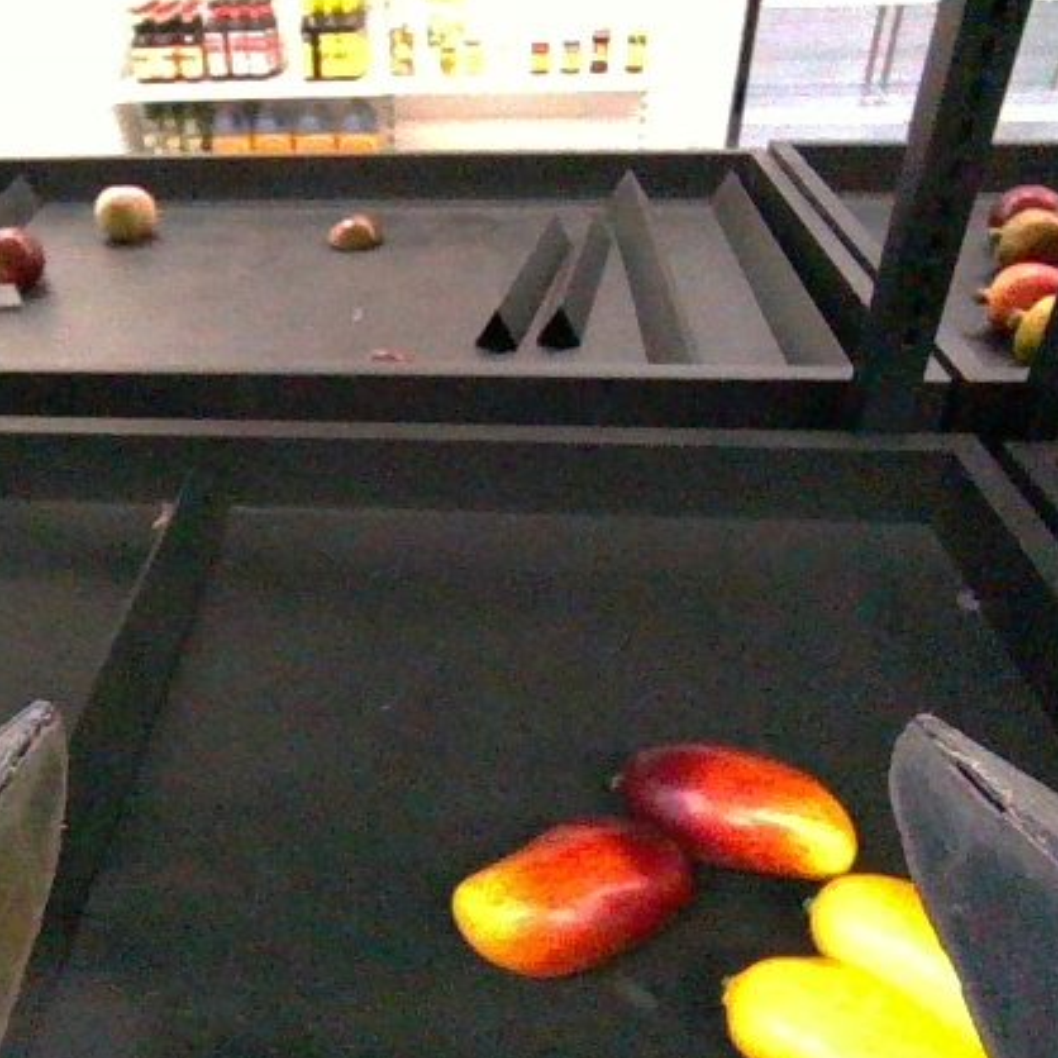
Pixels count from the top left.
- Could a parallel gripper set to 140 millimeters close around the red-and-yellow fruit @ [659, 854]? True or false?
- true
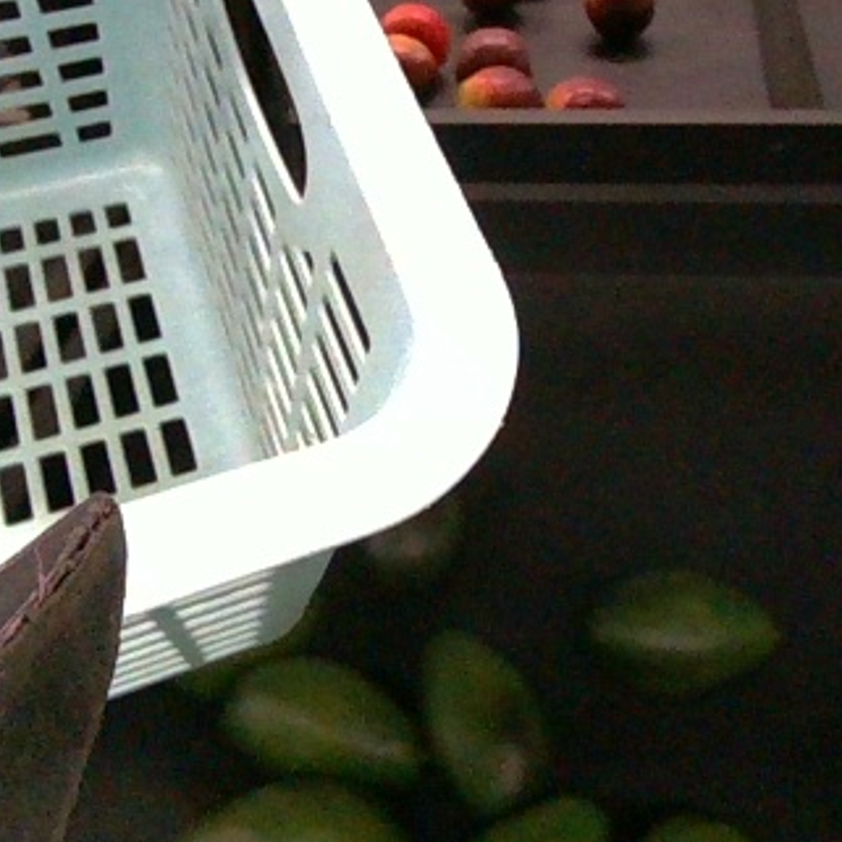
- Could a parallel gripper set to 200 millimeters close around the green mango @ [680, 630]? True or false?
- true
